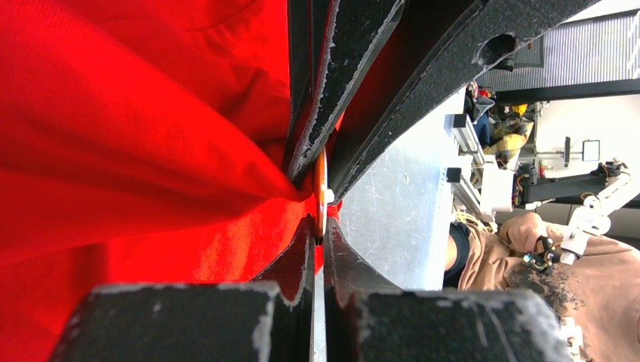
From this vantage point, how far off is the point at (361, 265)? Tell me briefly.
The camera is 9.1 cm from the point at (361, 265).
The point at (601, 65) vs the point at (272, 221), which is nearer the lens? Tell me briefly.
The point at (272, 221).
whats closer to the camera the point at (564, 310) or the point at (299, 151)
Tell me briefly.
The point at (299, 151) is nearer.
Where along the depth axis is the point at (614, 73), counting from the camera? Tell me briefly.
Maybe 313.2 cm.
